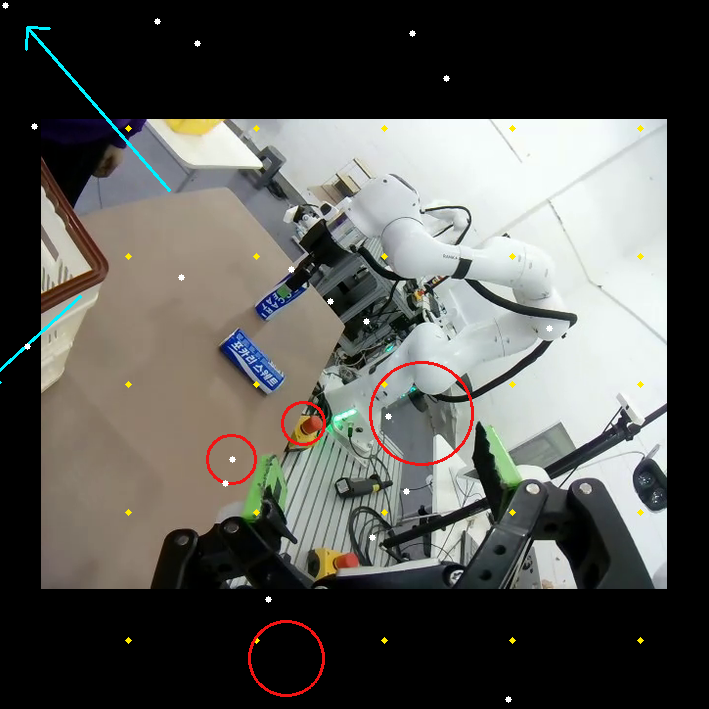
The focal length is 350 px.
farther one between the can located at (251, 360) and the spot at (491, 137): The spot at (491, 137)
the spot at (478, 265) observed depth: 64.0 cm
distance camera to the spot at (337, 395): 103.7 cm
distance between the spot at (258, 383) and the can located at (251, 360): 4.7 cm
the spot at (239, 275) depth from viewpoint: 80.3 cm
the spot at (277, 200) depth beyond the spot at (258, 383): 300.7 cm
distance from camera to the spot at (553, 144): 307.7 cm
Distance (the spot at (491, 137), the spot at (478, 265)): 367.1 cm
